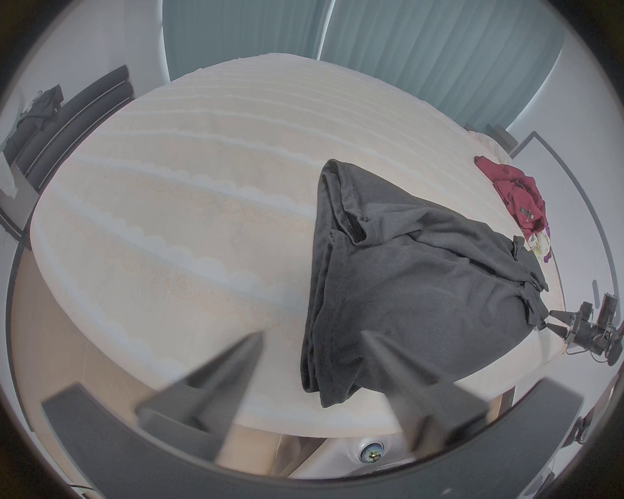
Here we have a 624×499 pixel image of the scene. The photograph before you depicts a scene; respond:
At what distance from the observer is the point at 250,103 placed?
23.8 cm

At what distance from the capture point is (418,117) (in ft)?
1.45

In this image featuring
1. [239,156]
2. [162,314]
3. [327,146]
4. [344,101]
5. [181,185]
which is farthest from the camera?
[344,101]

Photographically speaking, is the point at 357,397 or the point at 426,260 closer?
the point at 357,397

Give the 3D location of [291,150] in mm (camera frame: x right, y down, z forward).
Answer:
(-25, -124, 191)

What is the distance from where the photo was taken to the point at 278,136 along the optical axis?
20.0cm

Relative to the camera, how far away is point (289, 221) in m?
0.15

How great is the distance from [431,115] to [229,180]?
970mm

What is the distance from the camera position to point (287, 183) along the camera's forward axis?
16.5 cm

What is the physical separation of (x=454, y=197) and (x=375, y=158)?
17.0 cm

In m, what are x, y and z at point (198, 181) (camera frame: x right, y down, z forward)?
(-0.115, -0.070, 0.145)

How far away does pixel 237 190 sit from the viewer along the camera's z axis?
14.9 centimetres

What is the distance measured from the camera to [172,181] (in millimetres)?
138

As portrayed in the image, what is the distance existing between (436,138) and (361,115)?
27.9cm

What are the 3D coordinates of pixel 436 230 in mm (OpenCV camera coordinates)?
(142, -22, 162)

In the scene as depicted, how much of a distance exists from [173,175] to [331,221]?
17.6 cm

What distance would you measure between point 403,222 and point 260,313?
0.473 ft

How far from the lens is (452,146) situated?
39.5 centimetres

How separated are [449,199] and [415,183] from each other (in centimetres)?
7.7

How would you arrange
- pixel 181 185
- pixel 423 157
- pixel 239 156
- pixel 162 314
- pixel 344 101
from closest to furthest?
pixel 162 314 < pixel 181 185 < pixel 239 156 < pixel 423 157 < pixel 344 101

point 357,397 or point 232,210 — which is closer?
point 357,397

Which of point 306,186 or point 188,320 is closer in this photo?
point 188,320

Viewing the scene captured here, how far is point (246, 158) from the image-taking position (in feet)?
0.56
